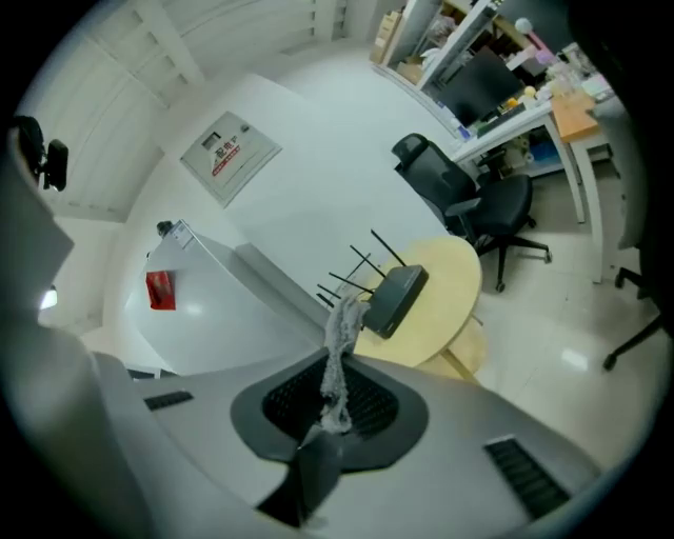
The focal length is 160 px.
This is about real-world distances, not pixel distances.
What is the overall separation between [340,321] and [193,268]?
2.150 ft

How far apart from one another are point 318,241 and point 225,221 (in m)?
0.667

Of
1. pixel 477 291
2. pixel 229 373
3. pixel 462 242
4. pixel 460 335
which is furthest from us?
pixel 460 335

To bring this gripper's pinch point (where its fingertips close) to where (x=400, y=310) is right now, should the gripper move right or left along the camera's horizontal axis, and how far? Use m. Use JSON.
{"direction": "right", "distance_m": 0.190}

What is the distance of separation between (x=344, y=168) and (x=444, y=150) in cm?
115.9

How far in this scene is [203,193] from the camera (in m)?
0.787

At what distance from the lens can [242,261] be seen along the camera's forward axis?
93.8 centimetres

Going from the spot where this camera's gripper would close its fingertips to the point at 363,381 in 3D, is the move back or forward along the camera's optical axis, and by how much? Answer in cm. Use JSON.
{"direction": "back", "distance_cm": 3.1}

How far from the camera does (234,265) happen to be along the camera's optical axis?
0.665m

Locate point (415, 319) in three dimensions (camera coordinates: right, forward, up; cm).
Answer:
(21.5, 40.0, -14.2)

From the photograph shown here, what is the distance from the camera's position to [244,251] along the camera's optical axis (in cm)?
101.4

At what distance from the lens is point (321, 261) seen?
87.9 cm

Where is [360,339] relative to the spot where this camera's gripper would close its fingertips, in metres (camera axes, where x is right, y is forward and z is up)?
(0.090, 0.421, -0.199)

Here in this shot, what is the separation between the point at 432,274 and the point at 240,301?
0.670m

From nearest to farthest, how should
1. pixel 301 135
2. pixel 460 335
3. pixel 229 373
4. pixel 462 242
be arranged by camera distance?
pixel 462 242, pixel 229 373, pixel 460 335, pixel 301 135

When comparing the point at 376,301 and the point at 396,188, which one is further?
the point at 396,188

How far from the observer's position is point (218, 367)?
477 mm

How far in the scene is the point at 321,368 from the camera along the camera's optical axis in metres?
0.097

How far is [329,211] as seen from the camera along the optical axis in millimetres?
861

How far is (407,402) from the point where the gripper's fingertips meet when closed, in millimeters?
69

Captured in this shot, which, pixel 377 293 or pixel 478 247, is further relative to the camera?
pixel 478 247

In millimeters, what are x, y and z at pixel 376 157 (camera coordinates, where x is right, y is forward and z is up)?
(252, 881, 704)

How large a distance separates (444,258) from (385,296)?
236 mm

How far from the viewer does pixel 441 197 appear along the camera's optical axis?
0.955 m

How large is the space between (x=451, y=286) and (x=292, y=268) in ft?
2.425

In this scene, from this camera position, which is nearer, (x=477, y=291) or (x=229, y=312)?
(x=477, y=291)

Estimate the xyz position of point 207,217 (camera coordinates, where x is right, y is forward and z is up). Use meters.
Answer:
(-0.839, 0.846, 0.329)
